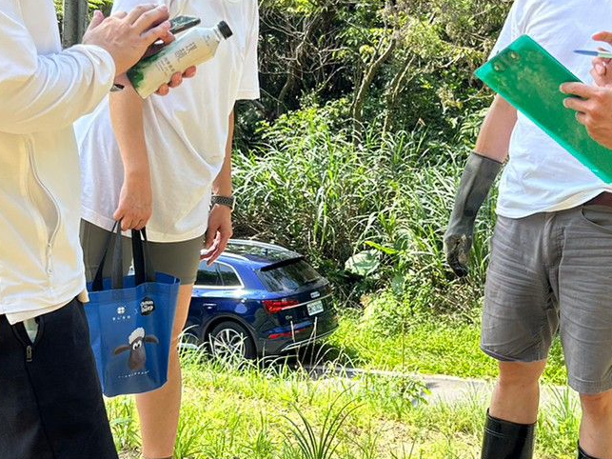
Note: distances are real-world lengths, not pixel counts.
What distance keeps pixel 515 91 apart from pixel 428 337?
7906 mm

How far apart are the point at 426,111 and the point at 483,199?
1235 cm

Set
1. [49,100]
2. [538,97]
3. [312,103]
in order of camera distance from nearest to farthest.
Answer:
[49,100] < [538,97] < [312,103]

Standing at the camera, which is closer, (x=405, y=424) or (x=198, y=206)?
(x=198, y=206)

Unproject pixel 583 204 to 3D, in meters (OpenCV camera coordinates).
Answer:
(0.77, -0.07, 2.59)

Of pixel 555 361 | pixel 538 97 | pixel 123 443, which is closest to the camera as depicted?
pixel 538 97

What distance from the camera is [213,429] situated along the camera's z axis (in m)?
3.86

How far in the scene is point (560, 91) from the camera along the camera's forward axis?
2.00 metres

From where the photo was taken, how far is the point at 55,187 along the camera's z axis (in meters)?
1.80

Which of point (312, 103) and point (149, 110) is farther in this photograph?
point (312, 103)

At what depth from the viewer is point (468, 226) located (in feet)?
9.97

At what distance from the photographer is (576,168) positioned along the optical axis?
2603 millimetres

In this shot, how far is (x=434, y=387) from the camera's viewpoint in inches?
312

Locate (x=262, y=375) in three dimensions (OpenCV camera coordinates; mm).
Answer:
(-288, 973, 6422)

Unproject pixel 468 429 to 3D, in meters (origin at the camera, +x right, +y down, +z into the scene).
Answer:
(0.84, 1.03, 4.92)

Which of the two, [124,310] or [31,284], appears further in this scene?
[124,310]

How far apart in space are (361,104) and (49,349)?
1382 cm

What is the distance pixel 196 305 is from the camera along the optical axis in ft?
32.9

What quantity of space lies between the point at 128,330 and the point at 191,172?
0.50 metres

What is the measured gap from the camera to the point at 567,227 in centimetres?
262

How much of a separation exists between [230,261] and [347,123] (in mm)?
5704

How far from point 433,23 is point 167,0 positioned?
35.5 feet

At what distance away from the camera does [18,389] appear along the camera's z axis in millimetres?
1733
